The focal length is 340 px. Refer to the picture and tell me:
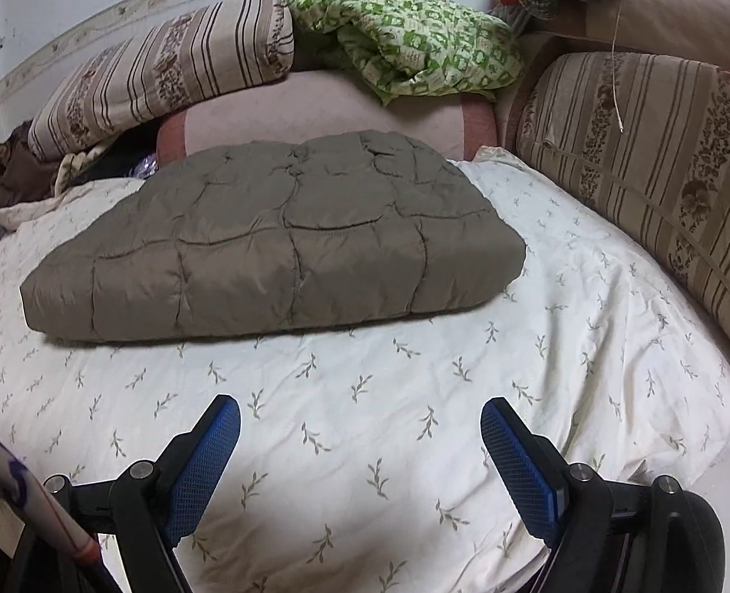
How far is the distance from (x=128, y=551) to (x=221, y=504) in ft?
0.53

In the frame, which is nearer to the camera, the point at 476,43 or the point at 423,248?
the point at 423,248

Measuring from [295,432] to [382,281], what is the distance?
13.1cm

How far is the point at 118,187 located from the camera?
622mm

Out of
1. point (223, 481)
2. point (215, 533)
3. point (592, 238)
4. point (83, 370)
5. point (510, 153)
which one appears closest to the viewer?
point (215, 533)

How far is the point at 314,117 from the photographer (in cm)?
65.2

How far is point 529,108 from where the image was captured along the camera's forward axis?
2.123 feet

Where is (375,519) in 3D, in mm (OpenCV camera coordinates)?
(7, 133, 174)

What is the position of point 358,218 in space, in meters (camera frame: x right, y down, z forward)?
(-0.005, -0.063, 0.273)

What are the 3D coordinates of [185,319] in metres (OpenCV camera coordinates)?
(-0.149, 0.019, 0.257)

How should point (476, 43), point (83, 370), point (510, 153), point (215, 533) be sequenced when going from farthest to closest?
point (510, 153) > point (476, 43) > point (83, 370) > point (215, 533)

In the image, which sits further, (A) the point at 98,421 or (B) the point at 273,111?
(B) the point at 273,111

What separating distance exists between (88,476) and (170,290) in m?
0.17

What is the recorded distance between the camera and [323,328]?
0.998ft

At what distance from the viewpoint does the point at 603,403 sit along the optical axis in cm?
19.3

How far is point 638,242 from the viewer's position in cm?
41.2

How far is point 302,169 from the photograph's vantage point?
1.124 ft

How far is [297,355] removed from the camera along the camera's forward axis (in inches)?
10.94

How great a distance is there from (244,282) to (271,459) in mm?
132

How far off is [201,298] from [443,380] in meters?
0.20

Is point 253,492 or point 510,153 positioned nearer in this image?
point 253,492

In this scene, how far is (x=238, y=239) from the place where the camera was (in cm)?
25.9

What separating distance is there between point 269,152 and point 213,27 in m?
0.49
